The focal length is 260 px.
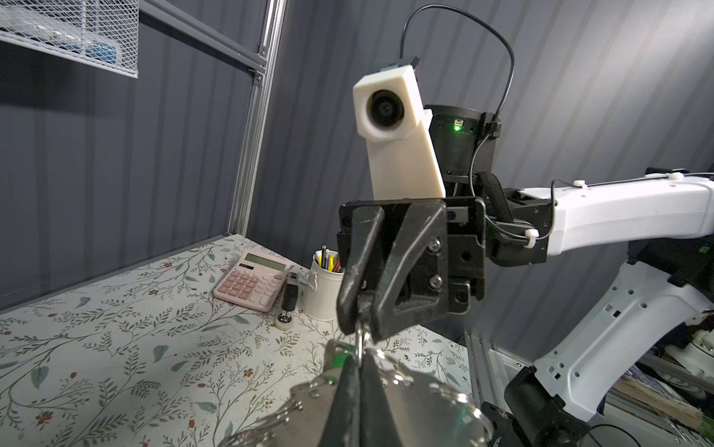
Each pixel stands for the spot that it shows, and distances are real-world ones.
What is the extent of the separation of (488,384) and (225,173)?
2.630 ft

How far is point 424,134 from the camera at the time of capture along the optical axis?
0.531ft

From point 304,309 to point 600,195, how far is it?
51.8 centimetres

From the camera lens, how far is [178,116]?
55.0 cm

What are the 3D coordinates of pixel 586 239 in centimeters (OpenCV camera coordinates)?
(23.6, 1.5, 26.9)

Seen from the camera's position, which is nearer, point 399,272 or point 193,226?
point 399,272

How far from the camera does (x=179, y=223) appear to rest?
64.7 centimetres

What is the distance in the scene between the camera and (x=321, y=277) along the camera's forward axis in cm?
54.4

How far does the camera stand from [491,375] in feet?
1.918

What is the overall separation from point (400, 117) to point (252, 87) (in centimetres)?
70.1

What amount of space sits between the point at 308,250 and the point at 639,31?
2.803 feet

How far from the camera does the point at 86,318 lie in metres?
0.410

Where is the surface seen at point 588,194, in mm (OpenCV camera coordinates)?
(239, -28, 271)

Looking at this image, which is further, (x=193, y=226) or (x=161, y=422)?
(x=193, y=226)

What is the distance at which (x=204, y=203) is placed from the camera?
27.55 inches

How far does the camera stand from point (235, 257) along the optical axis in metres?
0.682

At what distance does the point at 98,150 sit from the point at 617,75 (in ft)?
3.171

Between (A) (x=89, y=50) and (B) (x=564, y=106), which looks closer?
(A) (x=89, y=50)

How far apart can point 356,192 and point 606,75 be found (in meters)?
0.570

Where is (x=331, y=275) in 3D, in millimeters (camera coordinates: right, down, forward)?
(-53, 98, 541)

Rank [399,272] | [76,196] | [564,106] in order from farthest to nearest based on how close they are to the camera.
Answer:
[564,106] → [76,196] → [399,272]

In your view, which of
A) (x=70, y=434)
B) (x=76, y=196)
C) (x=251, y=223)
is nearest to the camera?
(x=70, y=434)

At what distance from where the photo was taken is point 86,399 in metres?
0.321
